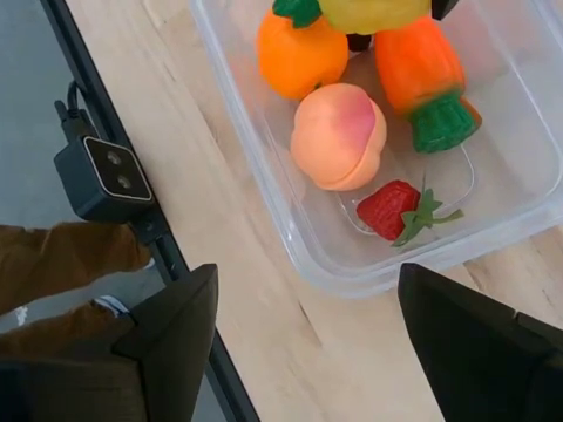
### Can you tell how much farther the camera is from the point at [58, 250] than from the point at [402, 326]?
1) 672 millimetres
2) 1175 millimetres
1) 672 millimetres

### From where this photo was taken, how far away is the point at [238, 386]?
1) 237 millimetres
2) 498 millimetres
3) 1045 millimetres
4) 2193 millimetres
1) 237 millimetres

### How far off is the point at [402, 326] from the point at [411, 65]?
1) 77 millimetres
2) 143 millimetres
2) 143 millimetres

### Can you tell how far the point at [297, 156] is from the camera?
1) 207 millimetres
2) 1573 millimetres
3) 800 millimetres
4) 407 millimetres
1) 207 millimetres

